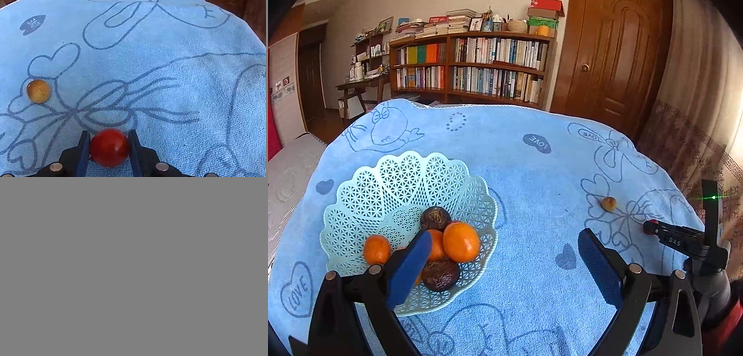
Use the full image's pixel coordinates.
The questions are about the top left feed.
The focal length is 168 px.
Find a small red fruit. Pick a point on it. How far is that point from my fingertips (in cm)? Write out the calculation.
Where the fingertips would meet: pixel (110, 138), depth: about 12.9 cm
Small red fruit: pixel (109, 150), depth: about 10.7 cm
Ahead = object depth - fingertip depth = 10.7 - 12.9 = -2.2 cm
Right of the fingertips: about -0.1 cm
Down from the fingertips: about 0.2 cm
Total distance = sqrt(ahead^2 + right^2 + down^2) = sqrt((-2.2)^2 + (-0.1)^2 + 0.2^2) = 2.2 cm
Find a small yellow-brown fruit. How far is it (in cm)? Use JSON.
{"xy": [38, 90], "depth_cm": 16.0}
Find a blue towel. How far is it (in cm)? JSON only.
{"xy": [165, 76], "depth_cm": 16.7}
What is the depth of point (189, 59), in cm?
17.6
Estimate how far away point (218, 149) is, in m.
0.106
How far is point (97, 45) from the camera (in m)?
0.215
